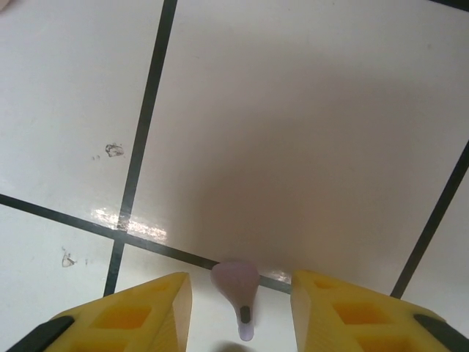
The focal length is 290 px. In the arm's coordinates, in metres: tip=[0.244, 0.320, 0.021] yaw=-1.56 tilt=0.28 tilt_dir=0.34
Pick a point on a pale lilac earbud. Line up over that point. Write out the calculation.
Pale lilac earbud: pixel (235, 279)
Where the gripper would land: (241, 280)
Error right in the picture ≈ -0.002 m
Error up in the picture ≈ -0.001 m
Picture right, in the arm's axes = (cos(yaw), sin(yaw)) = (cos(-1.56), sin(-1.56)) = (0.011, -1.000)
Picture up, in the arm's axes = (-sin(yaw), cos(yaw)) = (1.000, 0.011)
Move = error right * picture right + error up * picture up = -0.002 * (0.011, -1.000) + (-0.001) * (1.000, 0.011) = (-0.001, 0.002) m
Target = tip + move = (0.244, 0.320) + (-0.001, 0.002) = (0.243, 0.322) m
Distance to move = sqrt((-0.001)^2 + 0.002^2) = 0.002 m
Lined up before the move (within 0.02 m)? 0.002 < 0.02, so yes
